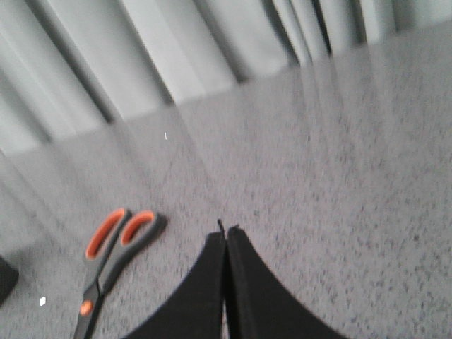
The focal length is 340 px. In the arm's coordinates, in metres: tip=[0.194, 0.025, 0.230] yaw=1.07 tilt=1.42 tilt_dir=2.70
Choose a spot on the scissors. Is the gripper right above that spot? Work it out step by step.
Scissors: pixel (109, 265)
Where the gripper would land: below the picture
Gap right in the picture: about -0.157 m
Gap up in the picture: about 0.141 m
Picture right, in the arm's axes = (cos(yaw), sin(yaw)) = (cos(1.07), sin(1.07)) = (0.480, 0.877)
Picture up, in the arm's axes = (-sin(yaw), cos(yaw)) = (-0.877, 0.480)
Move = gap right * picture right + gap up * picture up = -0.157 * (0.480, 0.877) + 0.141 * (-0.877, 0.480) = (-0.199, -0.070) m
New position = tip + move = (0.194, 0.025) + (-0.199, -0.070) = (-0.005, -0.045) m
Length of the move = sqrt((-0.199)^2 + (-0.070)^2) = 0.211 m
Lined up (within 0.02 m)? 0.211 >= 0.02, so no
